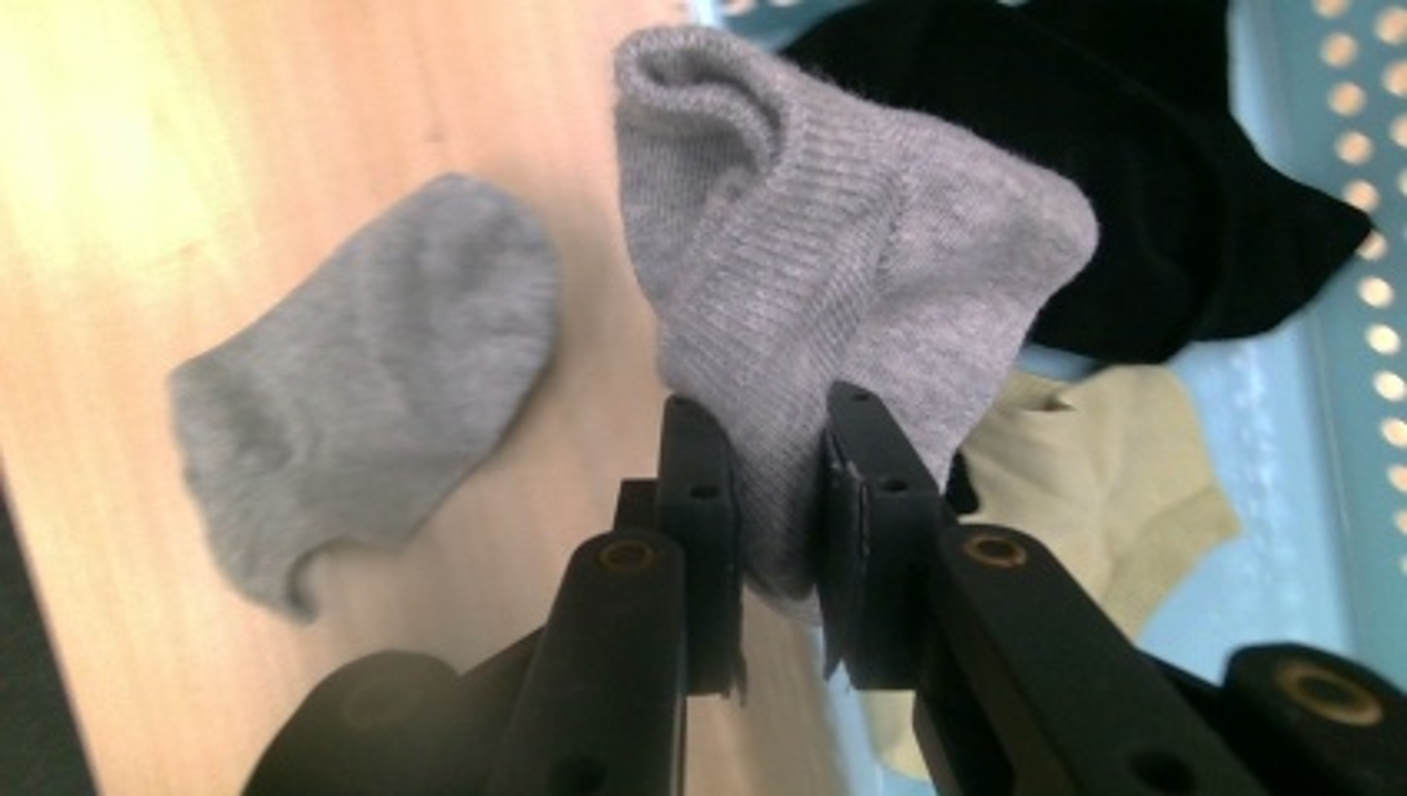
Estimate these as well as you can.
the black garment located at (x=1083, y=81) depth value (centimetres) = 20.9
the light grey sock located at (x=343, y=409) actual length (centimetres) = 13.2
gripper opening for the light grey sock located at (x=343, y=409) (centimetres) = 7.5
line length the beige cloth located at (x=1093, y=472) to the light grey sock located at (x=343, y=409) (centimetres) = 23.3
